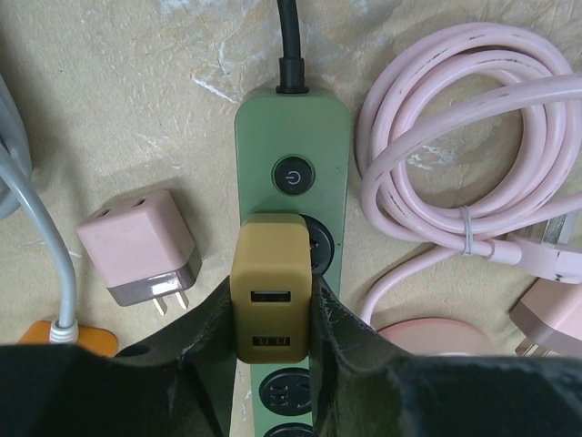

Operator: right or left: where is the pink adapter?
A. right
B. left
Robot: B.
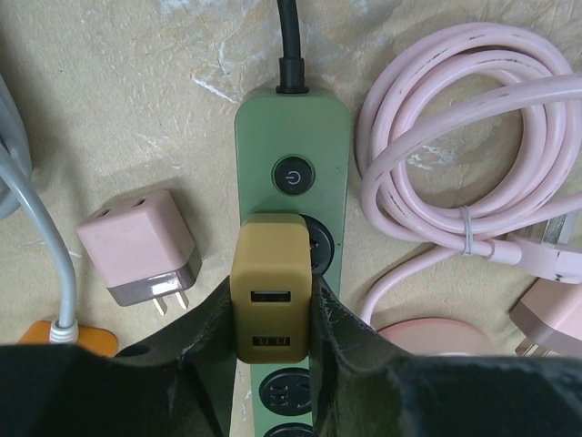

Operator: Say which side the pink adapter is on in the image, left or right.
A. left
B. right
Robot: A.
